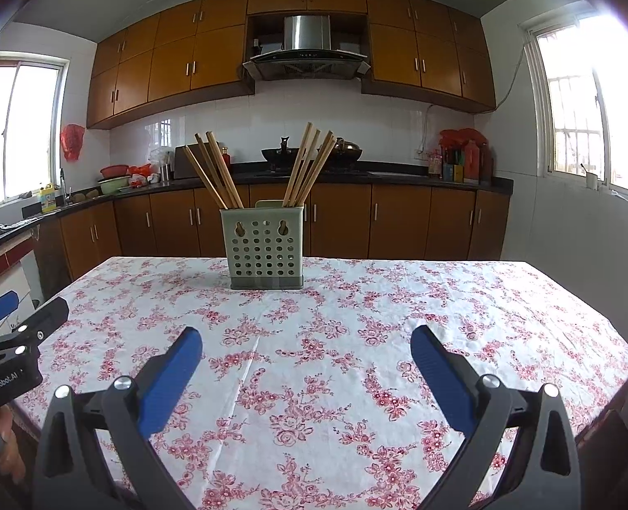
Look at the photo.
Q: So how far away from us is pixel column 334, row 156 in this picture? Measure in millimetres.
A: around 1628 mm
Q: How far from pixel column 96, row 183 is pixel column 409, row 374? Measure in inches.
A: around 110.1 in
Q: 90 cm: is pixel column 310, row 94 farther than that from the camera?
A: yes
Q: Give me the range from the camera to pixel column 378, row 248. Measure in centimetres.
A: around 164.5 cm
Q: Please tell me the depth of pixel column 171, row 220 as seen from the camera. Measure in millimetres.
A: around 1542 mm
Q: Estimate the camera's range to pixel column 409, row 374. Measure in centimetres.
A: around 24.5 cm
